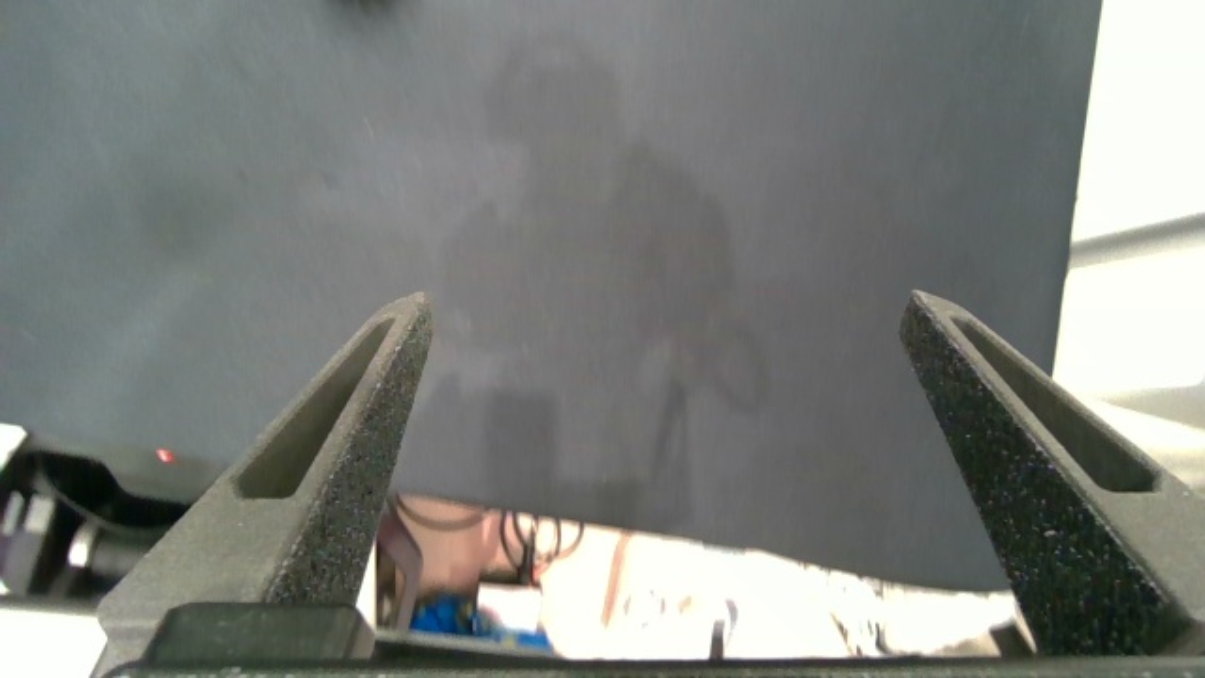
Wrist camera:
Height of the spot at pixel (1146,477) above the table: 21.3 centimetres.
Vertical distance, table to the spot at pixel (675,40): 0.0 centimetres.
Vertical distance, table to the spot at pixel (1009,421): 20.1 centimetres.
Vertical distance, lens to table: 27.7 centimetres.
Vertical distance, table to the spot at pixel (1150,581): 22.4 centimetres.
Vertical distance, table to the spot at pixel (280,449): 18.3 centimetres.
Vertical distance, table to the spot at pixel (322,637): 21.2 centimetres.
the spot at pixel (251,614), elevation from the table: 20.9 centimetres.
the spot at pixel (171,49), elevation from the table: 0.0 centimetres.
